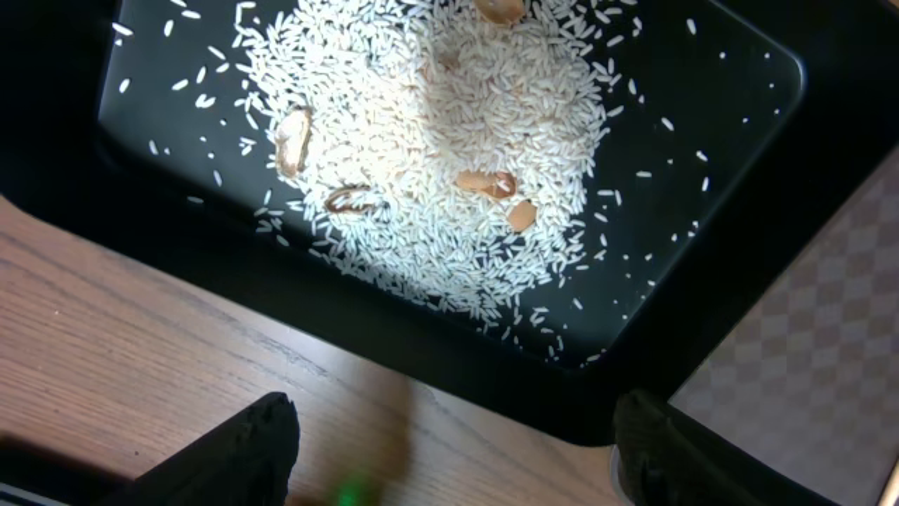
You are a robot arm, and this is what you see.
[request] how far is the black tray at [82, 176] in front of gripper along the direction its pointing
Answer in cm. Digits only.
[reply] 10.4
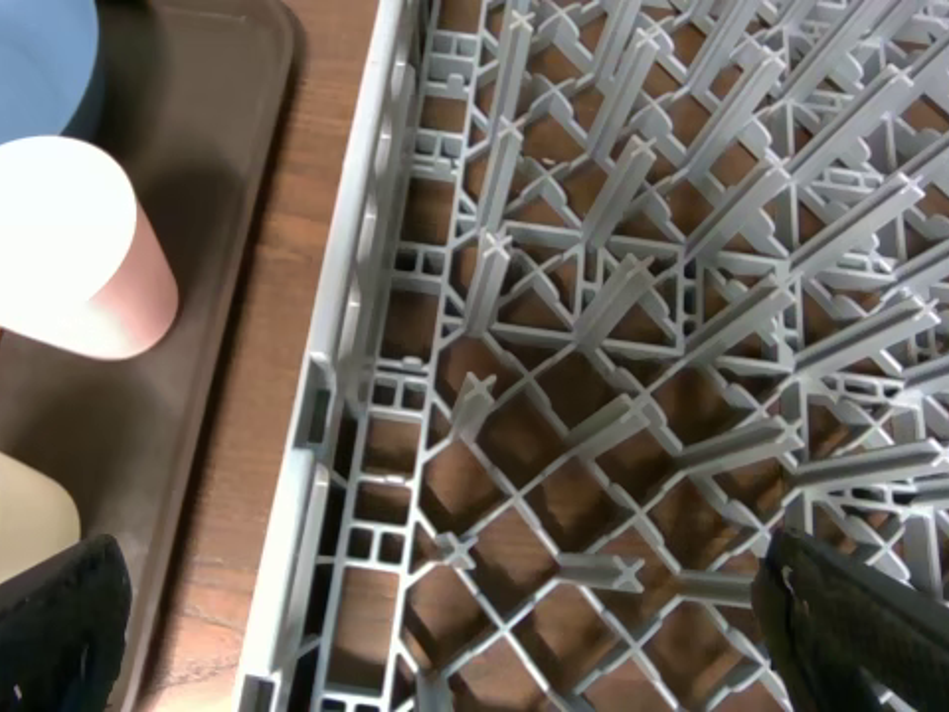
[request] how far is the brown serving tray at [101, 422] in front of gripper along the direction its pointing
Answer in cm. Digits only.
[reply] 18.4
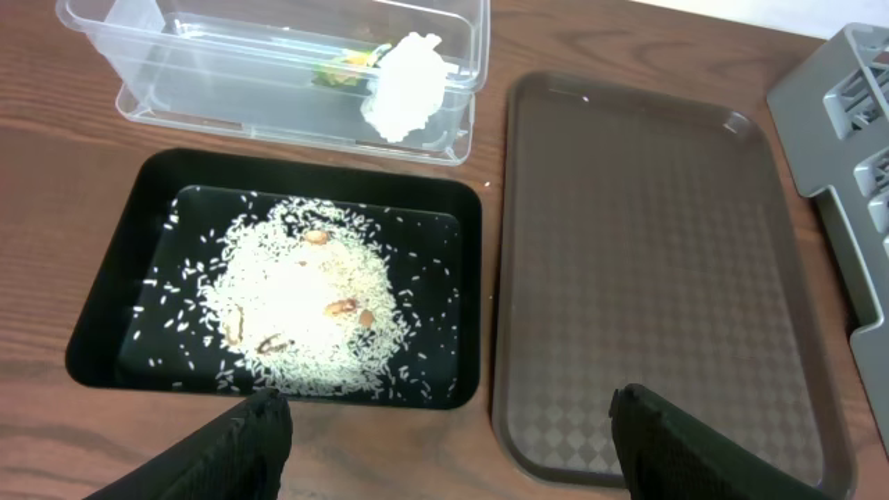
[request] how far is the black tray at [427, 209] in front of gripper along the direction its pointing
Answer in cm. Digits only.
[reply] 31.5
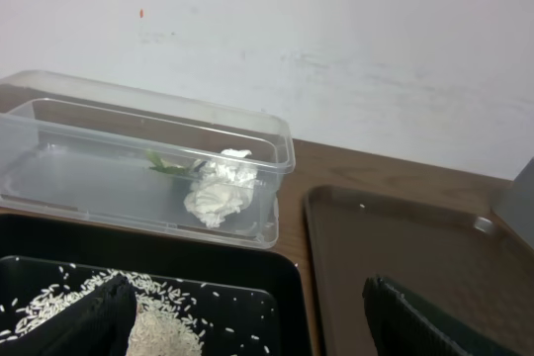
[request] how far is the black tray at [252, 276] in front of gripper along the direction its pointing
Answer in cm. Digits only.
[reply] 15.4
